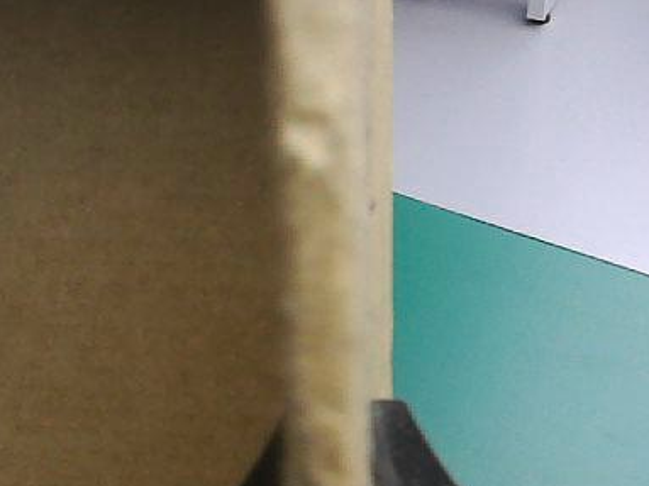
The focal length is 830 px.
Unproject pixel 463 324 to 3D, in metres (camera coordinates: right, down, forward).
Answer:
(0.102, 0.060, 0.615)

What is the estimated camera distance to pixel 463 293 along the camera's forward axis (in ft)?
2.078

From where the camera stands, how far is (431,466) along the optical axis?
0.324 feet

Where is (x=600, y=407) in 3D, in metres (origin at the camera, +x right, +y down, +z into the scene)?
(0.184, 0.110, 0.558)

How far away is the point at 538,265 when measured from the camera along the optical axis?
64.1 cm

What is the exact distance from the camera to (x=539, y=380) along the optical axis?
57.6 cm

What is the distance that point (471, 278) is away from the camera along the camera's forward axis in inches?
25.26

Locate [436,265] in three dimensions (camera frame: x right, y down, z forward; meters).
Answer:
(0.088, 0.017, 0.655)

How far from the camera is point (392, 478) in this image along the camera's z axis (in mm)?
95

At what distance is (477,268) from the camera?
25.53 inches

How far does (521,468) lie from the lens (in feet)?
1.765

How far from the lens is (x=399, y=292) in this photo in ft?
2.110
